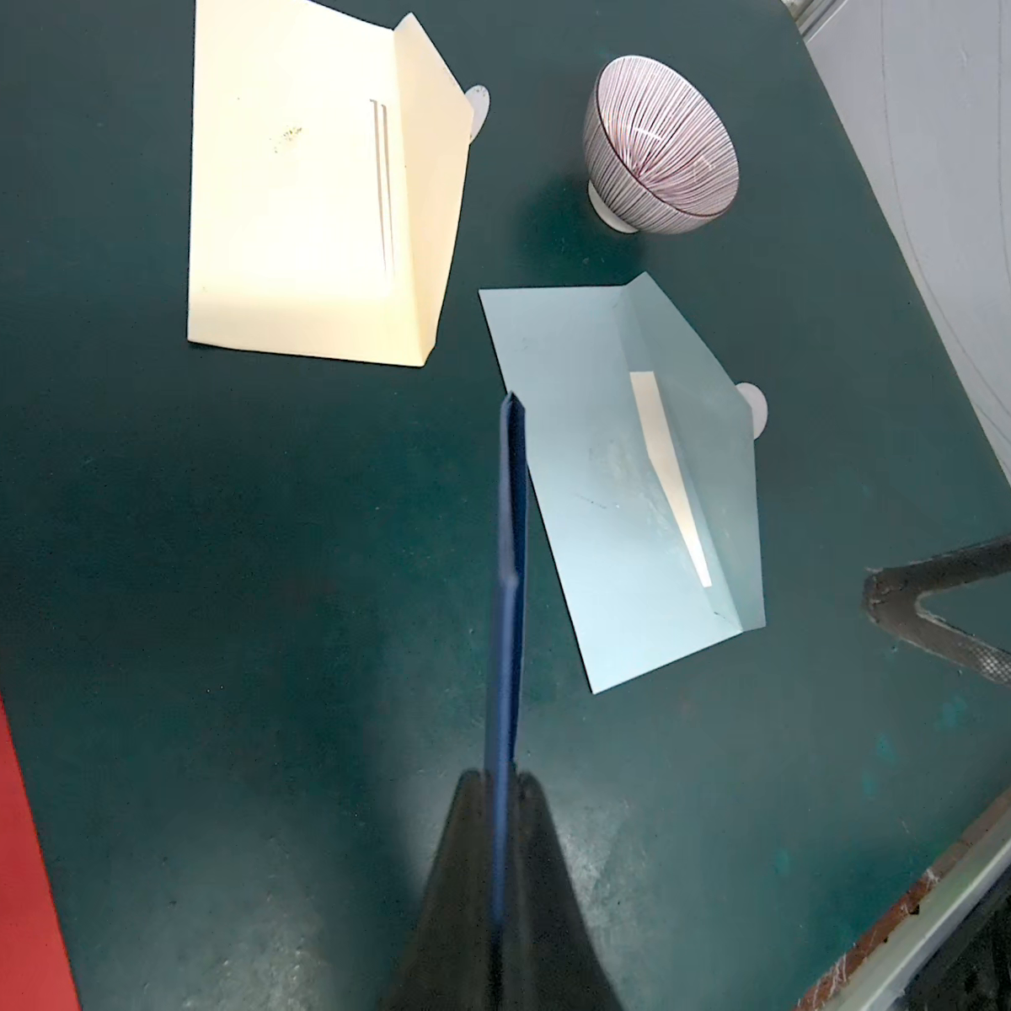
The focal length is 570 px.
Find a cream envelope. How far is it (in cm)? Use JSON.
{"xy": [328, 103], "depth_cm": 35.8}
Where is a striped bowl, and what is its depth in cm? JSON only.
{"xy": [660, 152], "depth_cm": 45.8}
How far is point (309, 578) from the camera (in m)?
0.288
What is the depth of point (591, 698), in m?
0.326
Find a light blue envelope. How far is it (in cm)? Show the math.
Position in the image: (621, 384)
Opposite edges: (596, 287), (699, 649)
Size in the image = √((699 - 596)² + (649 - 287)²) = 376 px
True size ≈ 24.2 cm
Depth = focal length × true size / size in the image = 570 × 24.2 / 376 = 36.7 cm
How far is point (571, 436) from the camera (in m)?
0.365
